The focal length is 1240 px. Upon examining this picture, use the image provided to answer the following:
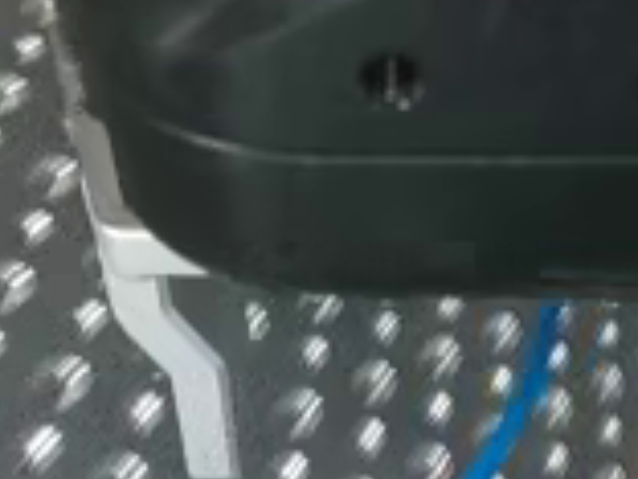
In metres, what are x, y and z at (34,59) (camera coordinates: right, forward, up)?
(-0.055, 0.252, 0.035)

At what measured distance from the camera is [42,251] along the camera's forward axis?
0.223 m

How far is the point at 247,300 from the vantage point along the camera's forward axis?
0.237 meters

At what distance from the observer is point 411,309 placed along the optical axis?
0.842 ft

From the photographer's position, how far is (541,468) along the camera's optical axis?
9.64 inches

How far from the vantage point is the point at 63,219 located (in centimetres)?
22.9

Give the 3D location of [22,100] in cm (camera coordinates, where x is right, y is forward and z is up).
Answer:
(-5.6, 24.4, 2.6)

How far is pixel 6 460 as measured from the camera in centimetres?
19.3

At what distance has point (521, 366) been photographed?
0.857 feet

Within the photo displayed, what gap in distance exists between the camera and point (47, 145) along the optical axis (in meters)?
0.239

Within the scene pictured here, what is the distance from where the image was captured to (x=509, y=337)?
265 mm

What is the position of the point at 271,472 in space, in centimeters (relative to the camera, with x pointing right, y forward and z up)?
(-0.8, 21.4, -4.1)
